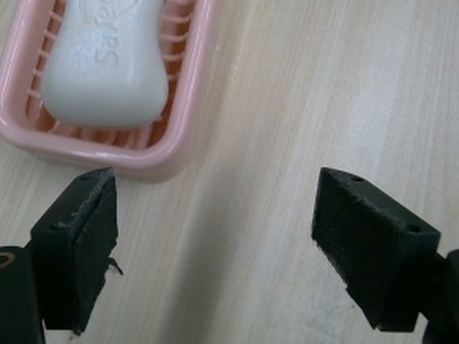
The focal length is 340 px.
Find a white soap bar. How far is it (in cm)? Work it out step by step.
Position in the image: (108, 56)
Opposite edges: (51, 50), (161, 56)
Size in the image = sqrt((161 - 51)^2 + (56 - 50)^2) = 110 px
True size ≈ 4.2 cm
Depth = focal length * true size / size in the image = 340 * 4.2 / 110 = 13.0 cm
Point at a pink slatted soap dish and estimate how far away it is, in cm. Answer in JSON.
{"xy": [179, 147], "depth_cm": 13.6}
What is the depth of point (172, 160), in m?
0.140
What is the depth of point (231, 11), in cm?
17.7
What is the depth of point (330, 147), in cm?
16.5
